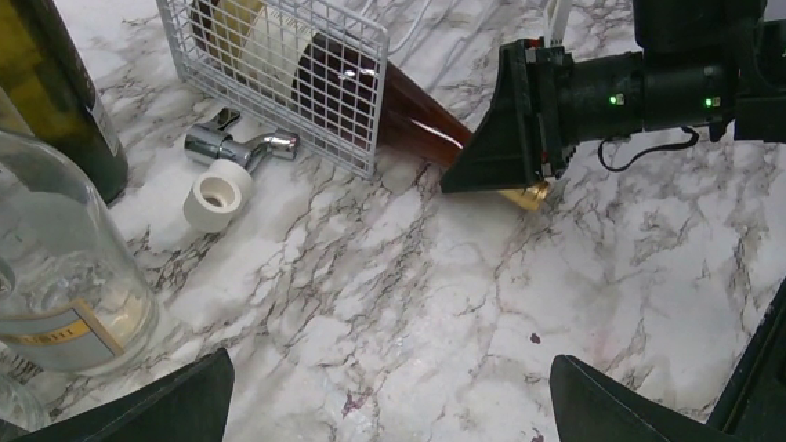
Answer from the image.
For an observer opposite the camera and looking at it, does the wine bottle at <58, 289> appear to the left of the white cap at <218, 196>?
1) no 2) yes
1) no
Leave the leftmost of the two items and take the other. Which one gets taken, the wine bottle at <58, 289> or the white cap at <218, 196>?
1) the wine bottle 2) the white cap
2) the white cap
